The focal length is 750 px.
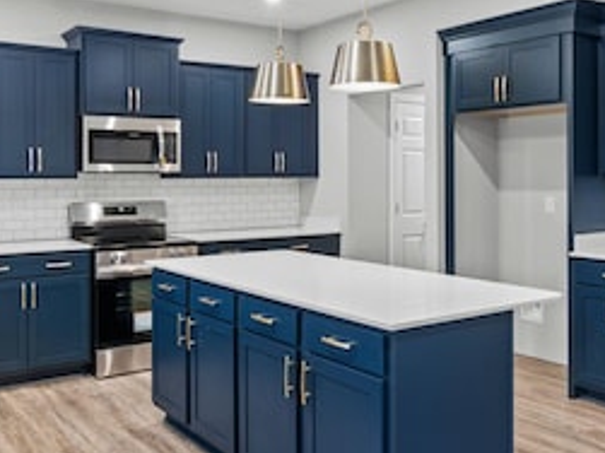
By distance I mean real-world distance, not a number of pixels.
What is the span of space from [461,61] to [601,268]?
1729 millimetres

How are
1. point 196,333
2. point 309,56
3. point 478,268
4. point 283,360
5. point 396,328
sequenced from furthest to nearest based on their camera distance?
point 309,56
point 478,268
point 196,333
point 283,360
point 396,328

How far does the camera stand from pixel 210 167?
243 inches

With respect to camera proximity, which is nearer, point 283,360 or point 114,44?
point 283,360

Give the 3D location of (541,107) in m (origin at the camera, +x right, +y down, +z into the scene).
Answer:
(1.54, -0.78, 4.80)

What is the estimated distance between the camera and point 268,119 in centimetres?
647

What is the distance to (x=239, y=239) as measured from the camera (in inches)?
232

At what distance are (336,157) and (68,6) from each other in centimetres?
253

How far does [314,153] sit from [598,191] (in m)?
2.74

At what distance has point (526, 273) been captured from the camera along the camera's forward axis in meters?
5.59

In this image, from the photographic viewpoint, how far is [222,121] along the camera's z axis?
6.24 meters

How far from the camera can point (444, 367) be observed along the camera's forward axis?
265 centimetres

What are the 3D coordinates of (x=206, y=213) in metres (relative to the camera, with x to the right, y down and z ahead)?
(-0.83, -0.13, 6.48)

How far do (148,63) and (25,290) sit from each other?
6.20ft

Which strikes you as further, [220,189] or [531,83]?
[220,189]

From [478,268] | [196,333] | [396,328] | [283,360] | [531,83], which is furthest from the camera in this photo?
[478,268]

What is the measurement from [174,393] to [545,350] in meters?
2.86

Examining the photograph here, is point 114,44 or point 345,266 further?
point 114,44

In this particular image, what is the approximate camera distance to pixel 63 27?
5.65 m

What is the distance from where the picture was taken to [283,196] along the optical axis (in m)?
6.96

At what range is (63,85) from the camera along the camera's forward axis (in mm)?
5427

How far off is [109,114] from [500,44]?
2.83 metres

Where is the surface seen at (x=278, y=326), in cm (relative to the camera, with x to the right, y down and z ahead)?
(-10, 40, 306)
